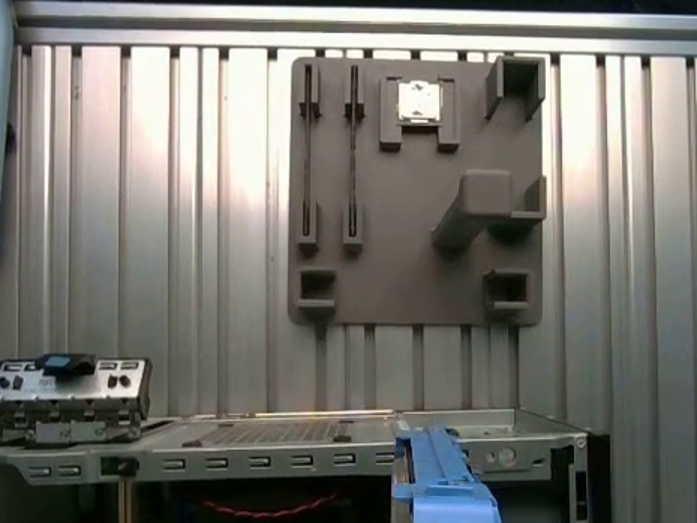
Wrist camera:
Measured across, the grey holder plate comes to 20 cm.
